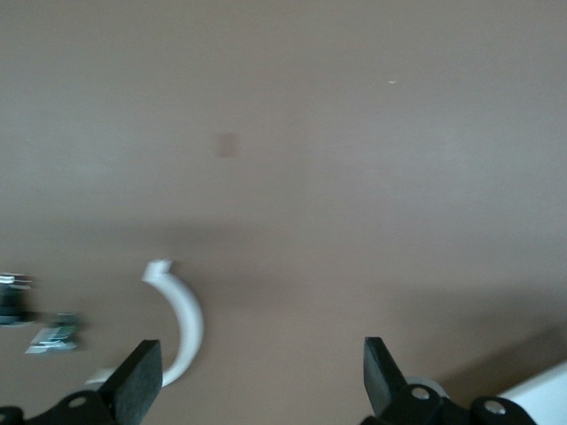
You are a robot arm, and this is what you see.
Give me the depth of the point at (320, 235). 17.2 in.
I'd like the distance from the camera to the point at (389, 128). 16.6 in.
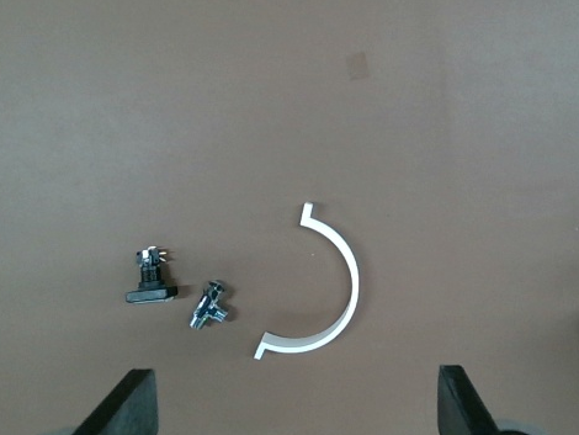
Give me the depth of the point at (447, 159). 21.0 in.
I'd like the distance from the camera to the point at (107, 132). 23.0 in.
